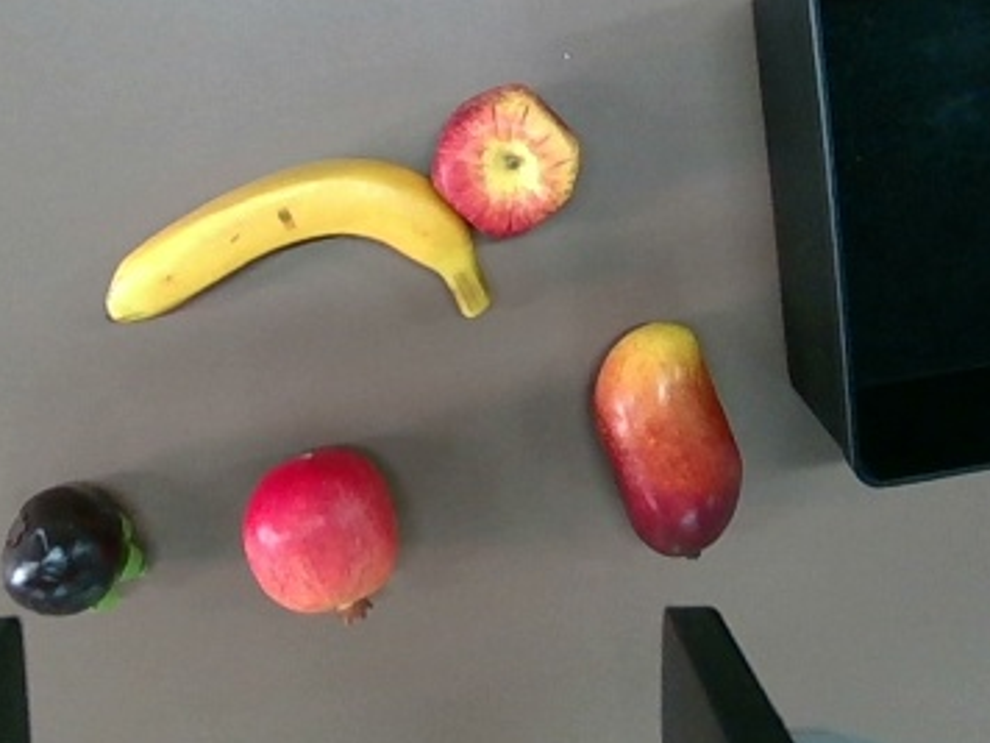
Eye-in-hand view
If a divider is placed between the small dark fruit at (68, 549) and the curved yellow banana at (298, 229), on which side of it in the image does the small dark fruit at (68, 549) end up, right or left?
Left.
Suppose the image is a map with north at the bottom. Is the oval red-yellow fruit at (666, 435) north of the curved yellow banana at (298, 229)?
Yes.
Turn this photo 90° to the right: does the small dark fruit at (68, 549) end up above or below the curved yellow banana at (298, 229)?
Above.
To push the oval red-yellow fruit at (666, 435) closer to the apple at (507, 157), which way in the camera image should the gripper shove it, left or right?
Left.
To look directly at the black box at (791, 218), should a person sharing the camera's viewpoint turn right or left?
Right.
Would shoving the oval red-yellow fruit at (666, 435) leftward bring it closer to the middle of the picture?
Yes.
